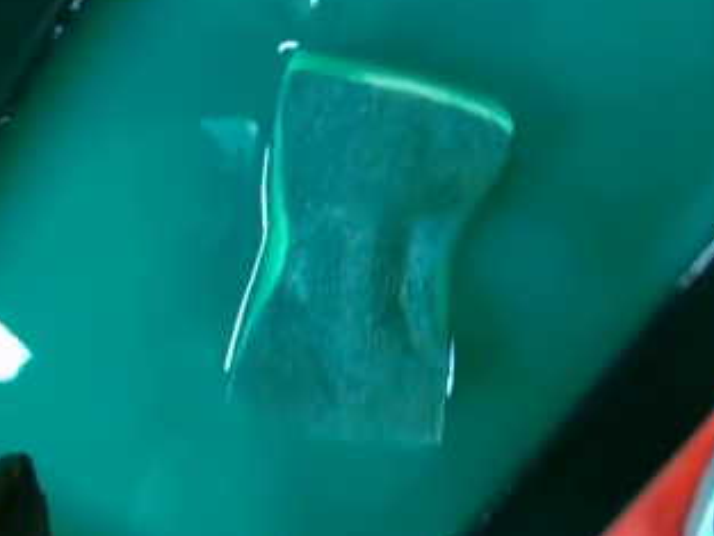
Can I get the width of the green sponge, in inches? Tell me briefly.
Answer: Somewhere near 1.8 inches.
What length does the green sponge have, in inches? Tell me briefly.
Answer: About 3.5 inches.
i need the depth for the dark green tray
(in inches) Tell me briefly.
Answer: About 7.4 inches.
